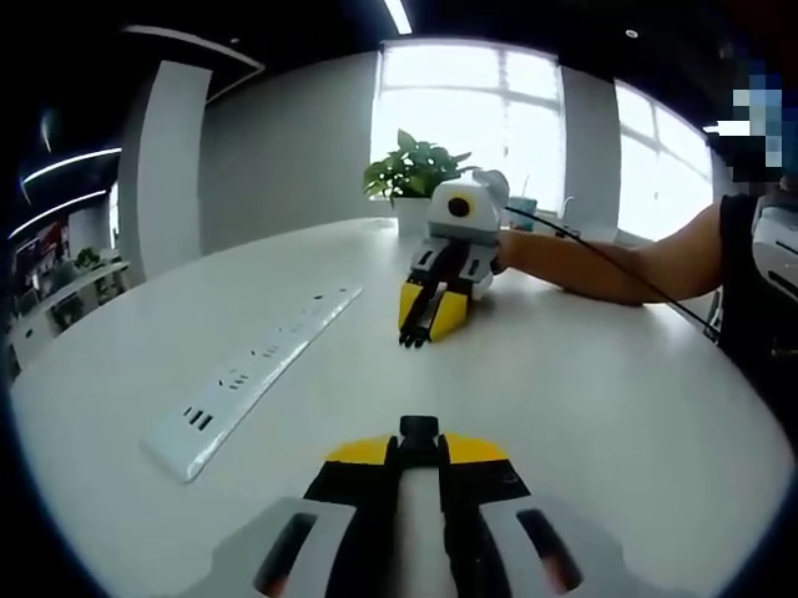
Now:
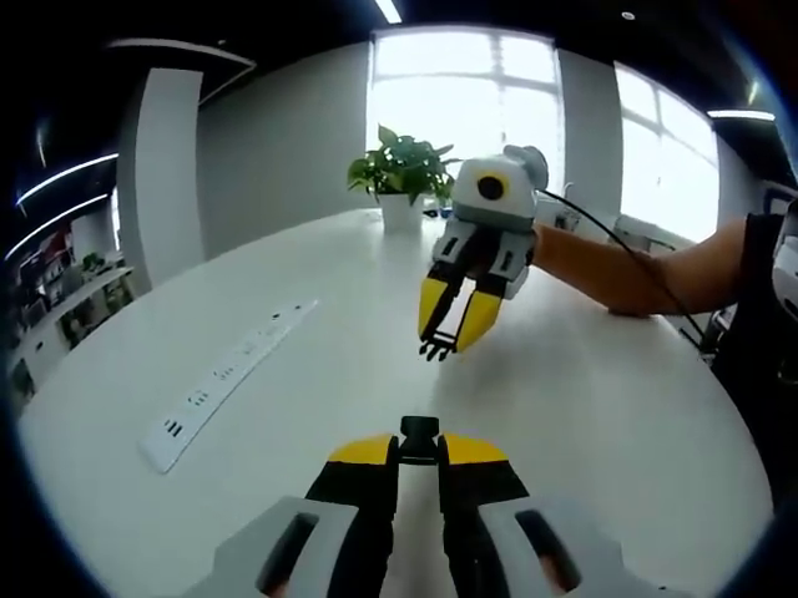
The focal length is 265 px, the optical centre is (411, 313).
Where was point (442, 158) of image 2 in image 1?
[459, 166]
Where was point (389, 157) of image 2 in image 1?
[407, 162]
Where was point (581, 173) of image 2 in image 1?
[582, 188]
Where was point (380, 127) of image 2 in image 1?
[400, 132]
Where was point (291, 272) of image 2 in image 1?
[316, 262]
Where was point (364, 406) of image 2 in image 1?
[457, 381]
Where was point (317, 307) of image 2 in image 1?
[361, 292]
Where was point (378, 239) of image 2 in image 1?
[392, 242]
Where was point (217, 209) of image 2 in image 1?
[218, 211]
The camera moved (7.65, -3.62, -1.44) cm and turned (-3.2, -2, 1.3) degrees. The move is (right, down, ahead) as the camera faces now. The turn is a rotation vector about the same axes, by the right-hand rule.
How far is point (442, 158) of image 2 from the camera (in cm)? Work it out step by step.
Same point in image 1: (459, 166)
Lens distortion: too large to triangulate
Depth ≈ 77.8 cm
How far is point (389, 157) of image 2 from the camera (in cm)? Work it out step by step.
Same point in image 1: (407, 162)
Lens distortion: too large to triangulate
Depth ≈ 76.7 cm
